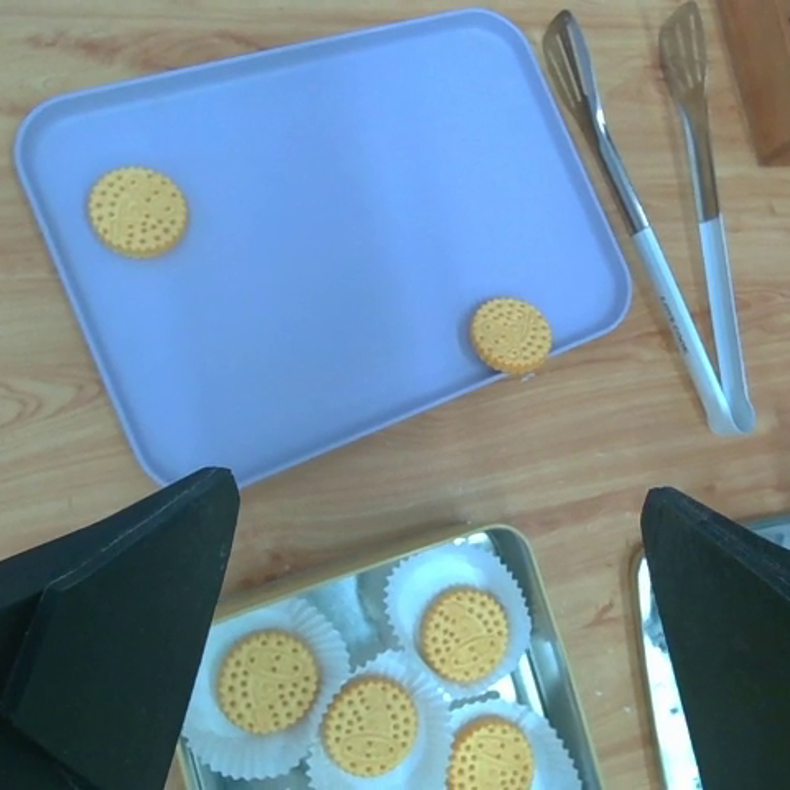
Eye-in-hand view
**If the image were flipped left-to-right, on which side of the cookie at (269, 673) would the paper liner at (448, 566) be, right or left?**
Left.

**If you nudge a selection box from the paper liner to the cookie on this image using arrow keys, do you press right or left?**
Left.

